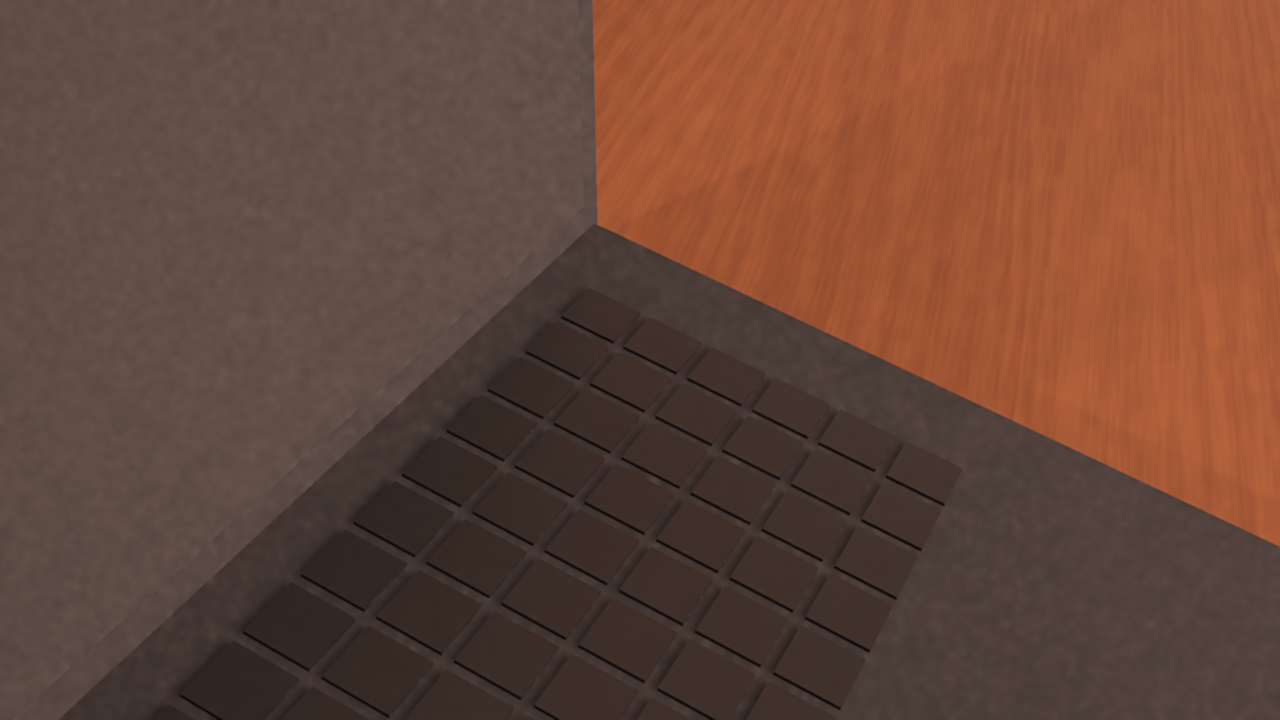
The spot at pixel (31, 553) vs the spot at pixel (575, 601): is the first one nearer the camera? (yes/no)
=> yes
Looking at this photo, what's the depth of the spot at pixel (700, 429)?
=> 14.9 in
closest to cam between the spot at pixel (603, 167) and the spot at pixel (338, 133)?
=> the spot at pixel (338, 133)
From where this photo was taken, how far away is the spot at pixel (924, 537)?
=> 14.4 in
